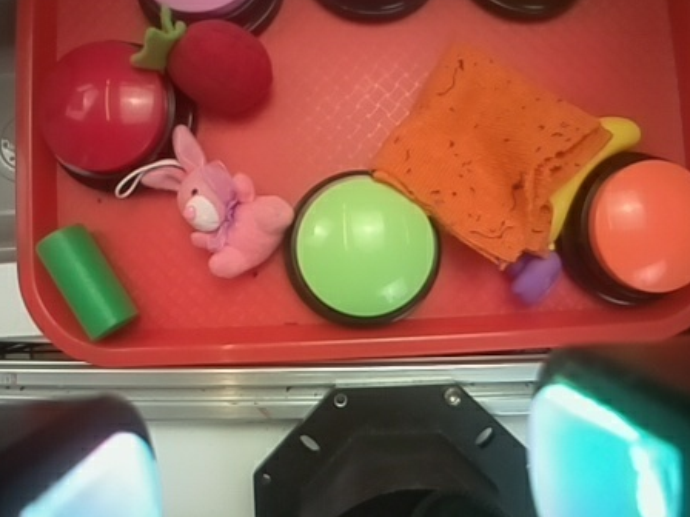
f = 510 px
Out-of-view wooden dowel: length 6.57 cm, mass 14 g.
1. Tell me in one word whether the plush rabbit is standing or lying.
Lying
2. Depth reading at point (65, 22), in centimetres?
29.8
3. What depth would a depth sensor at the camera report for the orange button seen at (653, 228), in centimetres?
25.8
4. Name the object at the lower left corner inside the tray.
It is a green cylinder.
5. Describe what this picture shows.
A red tray holds several round coloured buttons, a pink plush rabbit, a soft red toy with a green top, a green cylinder and an orange cloth lying partly over yellow and purple items, with dark gripper parts in the foreground.
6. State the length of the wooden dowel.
6.57 cm
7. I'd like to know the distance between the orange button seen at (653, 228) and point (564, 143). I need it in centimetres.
6.8
